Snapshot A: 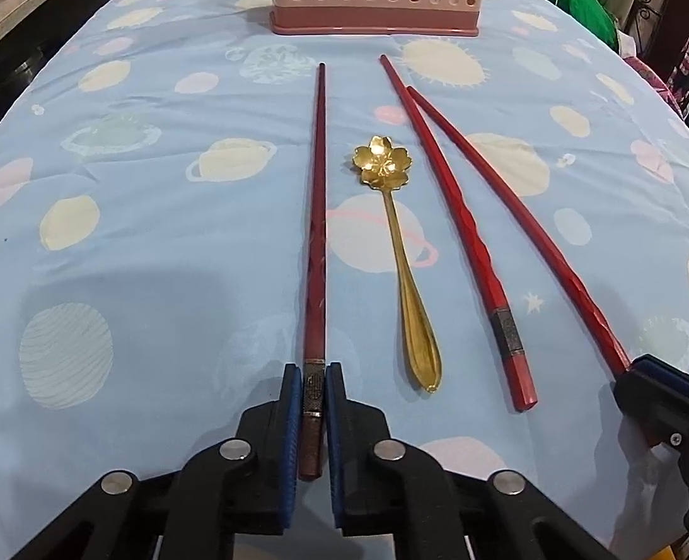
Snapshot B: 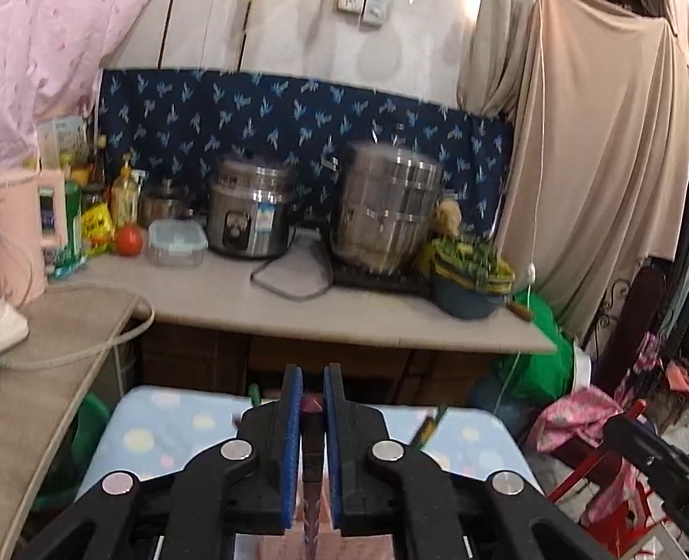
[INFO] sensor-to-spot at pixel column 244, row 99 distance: 1103mm
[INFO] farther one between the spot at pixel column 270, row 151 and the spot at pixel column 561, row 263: the spot at pixel column 561, row 263
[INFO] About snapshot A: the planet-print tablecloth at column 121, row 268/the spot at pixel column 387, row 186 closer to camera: the planet-print tablecloth at column 121, row 268
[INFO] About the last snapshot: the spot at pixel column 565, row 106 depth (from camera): 1097mm
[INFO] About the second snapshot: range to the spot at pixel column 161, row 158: 1158mm
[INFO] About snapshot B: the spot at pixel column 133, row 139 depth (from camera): 1105mm
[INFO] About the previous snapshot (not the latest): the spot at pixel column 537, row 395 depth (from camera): 130mm
